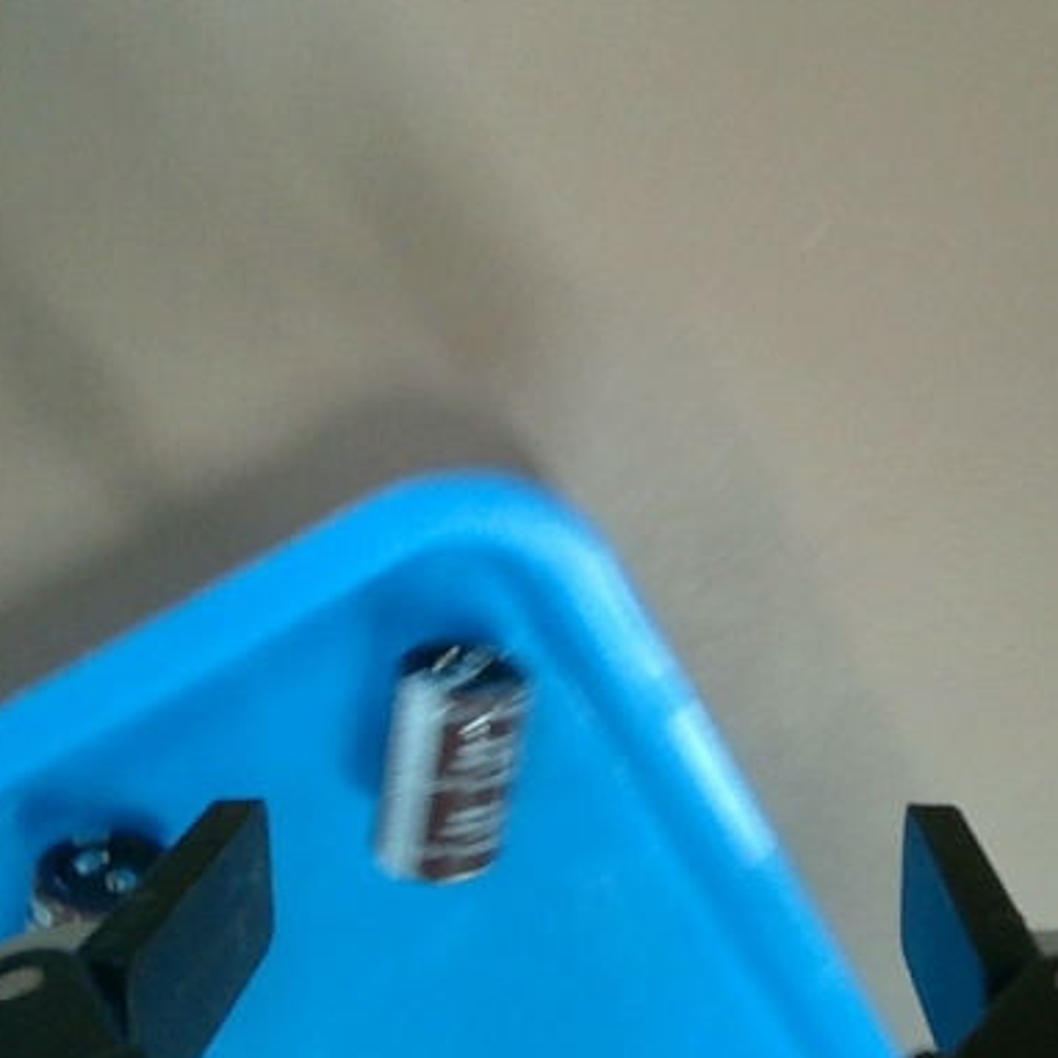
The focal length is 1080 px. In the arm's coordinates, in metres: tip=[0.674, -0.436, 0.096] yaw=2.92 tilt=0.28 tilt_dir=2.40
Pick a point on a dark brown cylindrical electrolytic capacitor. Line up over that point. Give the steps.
Dark brown cylindrical electrolytic capacitor: at (463, 696)
Spot straight below the gripper: (518, 653)
Gap right in the picture ≈ -0.014 m
Gap up in the picture ≈ -0.003 m
Picture right, in the arm's axes = (cos(yaw), sin(yaw)) = (cos(2.92), sin(2.92)) = (-0.976, 0.220)
Picture up, in the arm's axes = (-sin(yaw), cos(yaw)) = (-0.220, -0.976)
Move = gap right × picture right + gap up × picture up = -0.014 × (-0.976, 0.220) + (-0.003) × (-0.220, -0.976) = (0.014, 0.000) m
Goal = tip + move = (0.674, -0.436) + (0.014, 0.000) = (0.688, -0.436) m
Length of the move = √(0.014² + 0.000²) = 0.014 m
Lined up to begin with (within 0.02 m)? 0.014 < 0.02, so yes
